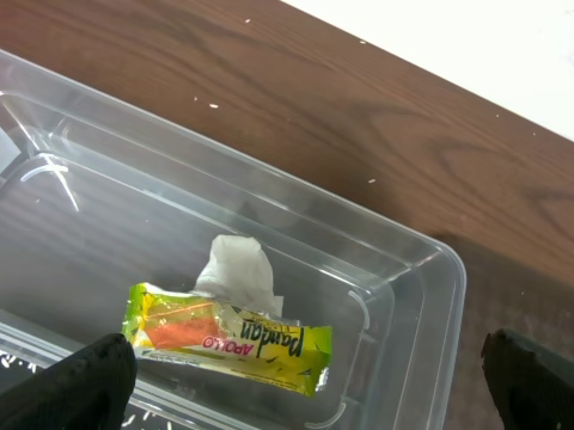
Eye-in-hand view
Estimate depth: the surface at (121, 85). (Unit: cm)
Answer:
36.3cm.
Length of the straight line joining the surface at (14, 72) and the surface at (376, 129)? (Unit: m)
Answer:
0.295m.
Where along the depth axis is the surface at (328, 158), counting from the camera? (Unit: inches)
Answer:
14.4in.
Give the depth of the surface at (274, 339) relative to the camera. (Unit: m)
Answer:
0.249m.
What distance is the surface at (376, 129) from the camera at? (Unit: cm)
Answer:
39.0cm.
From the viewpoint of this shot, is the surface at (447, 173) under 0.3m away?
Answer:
No.
